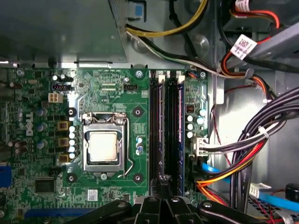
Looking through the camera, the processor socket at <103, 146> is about 20.3 cm away.
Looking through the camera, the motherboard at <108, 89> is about 20.8 cm away.
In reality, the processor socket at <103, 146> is 4.8 cm wide.
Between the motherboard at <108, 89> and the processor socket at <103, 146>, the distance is 6.3 cm.
